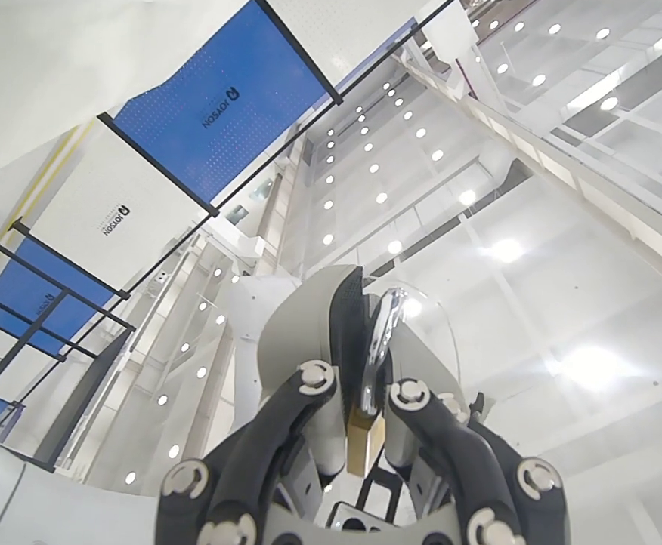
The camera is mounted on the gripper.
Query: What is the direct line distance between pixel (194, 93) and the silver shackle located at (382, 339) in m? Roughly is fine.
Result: 3.3m
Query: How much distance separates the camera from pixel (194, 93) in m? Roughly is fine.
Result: 2.9m
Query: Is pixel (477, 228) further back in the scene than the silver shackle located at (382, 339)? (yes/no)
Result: yes
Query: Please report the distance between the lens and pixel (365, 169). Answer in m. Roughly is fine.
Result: 8.5m
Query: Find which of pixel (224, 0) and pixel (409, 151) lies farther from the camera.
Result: pixel (409, 151)
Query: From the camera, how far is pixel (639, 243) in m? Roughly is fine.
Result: 4.5m
